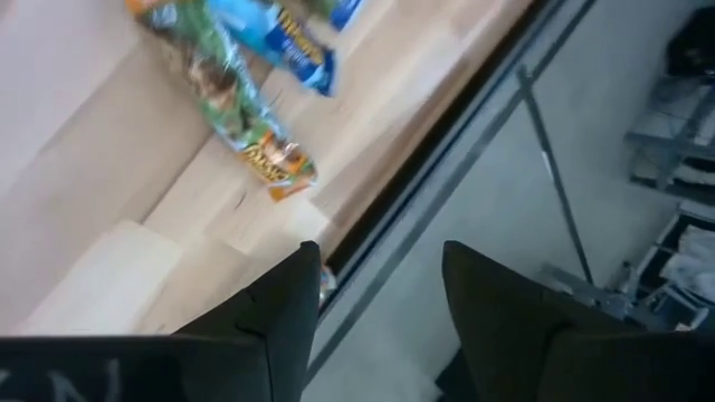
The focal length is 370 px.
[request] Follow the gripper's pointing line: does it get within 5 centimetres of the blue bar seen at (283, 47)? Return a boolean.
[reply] false
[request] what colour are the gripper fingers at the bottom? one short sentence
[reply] The gripper fingers are black.
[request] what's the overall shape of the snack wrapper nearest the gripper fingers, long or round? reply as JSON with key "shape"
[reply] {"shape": "long"}
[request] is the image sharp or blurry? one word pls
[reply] Blurry
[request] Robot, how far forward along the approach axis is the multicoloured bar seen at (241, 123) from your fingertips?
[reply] 10.0 centimetres
